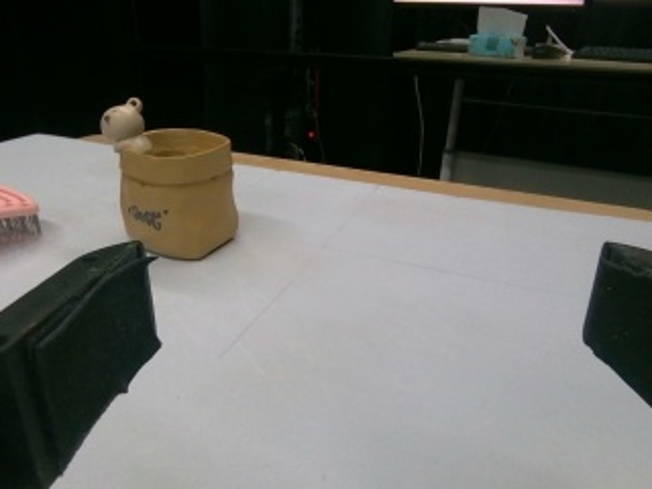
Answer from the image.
Input: Estimate the camera's range to the spot at pixel (457,451). Use a full sentence.
Output: The spot at pixel (457,451) has a depth from the camera of 7.2 inches.
Input: Find the depth of the pot seen at (178,190). Use a full sentence.
Output: In camera coordinates, the pot seen at (178,190) has a depth of 11.5 inches.
Input: Can you tell me whether the spot at pixel (253,251) or the spot at pixel (202,408) is closer to the camera? Use a full sentence.
Output: Comparing the spot at pixel (253,251) with the spot at pixel (202,408), the nearer to the camera is the spot at pixel (202,408).
